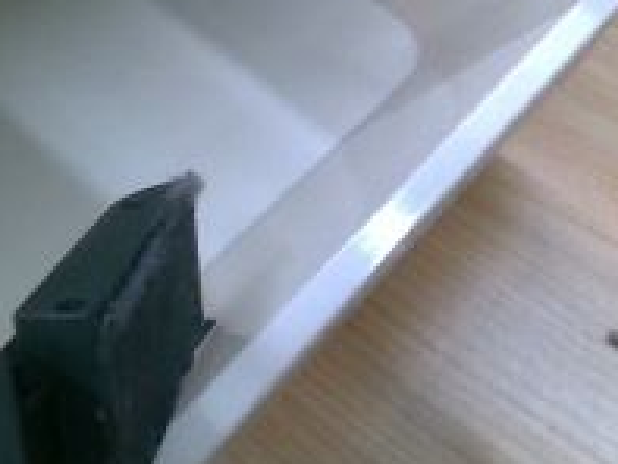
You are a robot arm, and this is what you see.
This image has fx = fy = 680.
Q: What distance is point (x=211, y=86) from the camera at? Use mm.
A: Point (x=211, y=86) sits about 181 mm away.
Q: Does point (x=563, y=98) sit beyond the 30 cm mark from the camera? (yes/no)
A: No
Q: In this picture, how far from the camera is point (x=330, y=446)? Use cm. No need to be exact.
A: It's roughly 14 cm from the lens.
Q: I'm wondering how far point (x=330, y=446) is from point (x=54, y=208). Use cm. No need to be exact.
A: Just about 9 cm.
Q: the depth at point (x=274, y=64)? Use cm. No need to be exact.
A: Point (x=274, y=64) sits about 18 cm away.
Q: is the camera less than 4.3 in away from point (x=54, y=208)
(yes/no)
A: No
